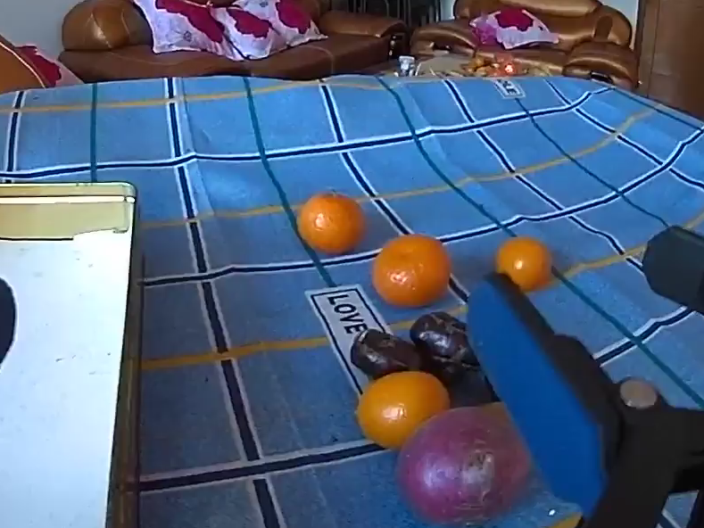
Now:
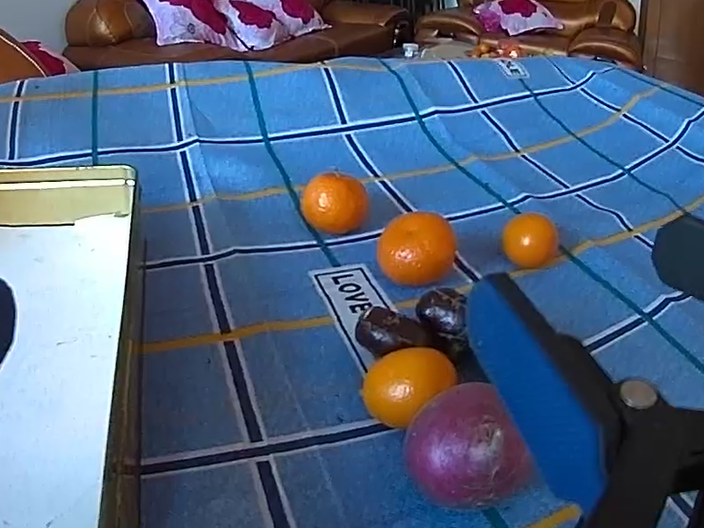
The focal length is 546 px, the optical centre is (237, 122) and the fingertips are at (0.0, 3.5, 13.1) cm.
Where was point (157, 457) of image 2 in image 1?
[156, 473]
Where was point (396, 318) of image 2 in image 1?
[391, 341]
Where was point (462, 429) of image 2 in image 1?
[454, 452]
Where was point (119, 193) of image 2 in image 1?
[117, 210]
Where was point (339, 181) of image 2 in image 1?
[336, 201]
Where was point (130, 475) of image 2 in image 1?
[131, 492]
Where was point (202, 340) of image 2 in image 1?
[200, 358]
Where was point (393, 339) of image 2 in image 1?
[388, 362]
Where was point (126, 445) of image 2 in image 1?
[127, 463]
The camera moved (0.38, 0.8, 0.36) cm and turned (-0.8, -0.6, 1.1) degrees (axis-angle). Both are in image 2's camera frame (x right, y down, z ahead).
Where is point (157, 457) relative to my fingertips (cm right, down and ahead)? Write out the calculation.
Match in image 1: (156, 473)
Lens distortion: large, but it mostly cancels out here
Corrected for the turn = (156, 473) rotated by (0.8, 0.6, -1.1) degrees = (169, 463)
Shift in x = 169 - 157 = 12 px
Pixels from centre = 169 - 237 = -68 px
Depth = (focal length * move right - pixels from centre * move ahead) / shift = (546 * 0.38 - (-68) * 0.36) / 12 = (207.48 - (-24.48)) / 12 = 231.96 / 12 = 19.3 cm
Right of the camera: about -3.3 cm
Down from the camera: about 13.8 cm
Offset = (right, down, depth) - fingertips = (-3.3, 13.8, 19.3) - (0.0, 3.5, 13.1) = (-3.3, 10.3, 6.2) cm
Would closing now pinch that exact spot? no
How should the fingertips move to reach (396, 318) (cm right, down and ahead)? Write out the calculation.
Match in image 1: (391, 341)
Lens distortion: too large to triangulate
Estimated depth: about 23.3 cm
Right of the camera: about 7.3 cm
Down from the camera: about 9.1 cm
Offset = (right, down, depth) - fingertips = (7.3, 9.1, 23.3) - (0.0, 3.5, 13.1) = (7.3, 5.6, 10.2) cm
Would closing now pinch that exact spot? no
